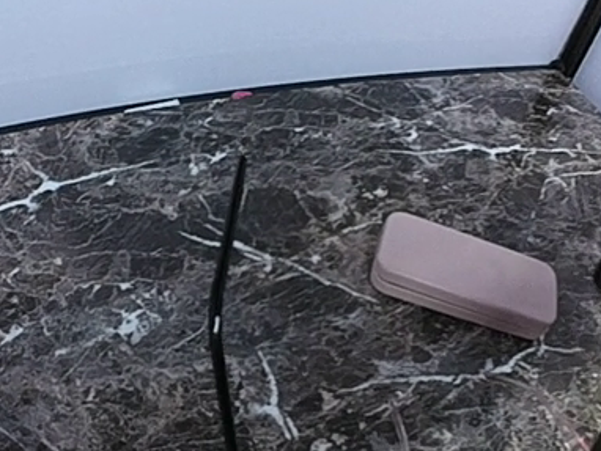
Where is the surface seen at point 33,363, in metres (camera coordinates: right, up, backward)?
(-0.188, -0.099, -0.342)

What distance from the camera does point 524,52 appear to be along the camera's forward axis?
772 mm

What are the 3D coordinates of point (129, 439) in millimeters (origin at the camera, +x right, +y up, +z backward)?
(-111, -141, -324)

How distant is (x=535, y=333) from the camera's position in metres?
0.420

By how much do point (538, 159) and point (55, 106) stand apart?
21.69 inches

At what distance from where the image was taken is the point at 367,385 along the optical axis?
15.02 inches

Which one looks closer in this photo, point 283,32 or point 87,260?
point 87,260

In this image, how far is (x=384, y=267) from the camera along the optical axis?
421 mm

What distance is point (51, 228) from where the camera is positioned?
1.376ft

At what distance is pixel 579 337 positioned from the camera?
1.444 ft

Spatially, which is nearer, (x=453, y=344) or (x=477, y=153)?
(x=453, y=344)

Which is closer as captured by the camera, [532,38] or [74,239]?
[74,239]

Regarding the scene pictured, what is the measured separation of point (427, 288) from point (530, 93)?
0.435 m

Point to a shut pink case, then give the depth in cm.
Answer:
(463, 274), 42.8 cm

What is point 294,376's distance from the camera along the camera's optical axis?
377 millimetres

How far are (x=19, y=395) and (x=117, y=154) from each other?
24.6 cm

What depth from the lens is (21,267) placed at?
15.35 inches

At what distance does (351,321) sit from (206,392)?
126 millimetres
